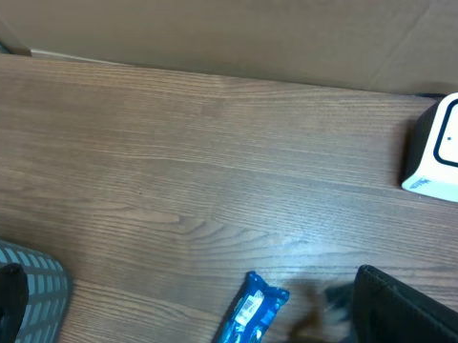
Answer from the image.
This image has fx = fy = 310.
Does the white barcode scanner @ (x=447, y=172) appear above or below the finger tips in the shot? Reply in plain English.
In the shot, the white barcode scanner @ (x=447, y=172) is above the finger tips.
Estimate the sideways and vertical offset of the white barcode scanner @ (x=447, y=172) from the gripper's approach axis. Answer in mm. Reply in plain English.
Move 330 mm right and 99 mm down.
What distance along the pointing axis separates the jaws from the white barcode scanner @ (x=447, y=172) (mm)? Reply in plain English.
It's 279 mm.
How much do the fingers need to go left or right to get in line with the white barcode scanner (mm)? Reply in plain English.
About 330 mm right.
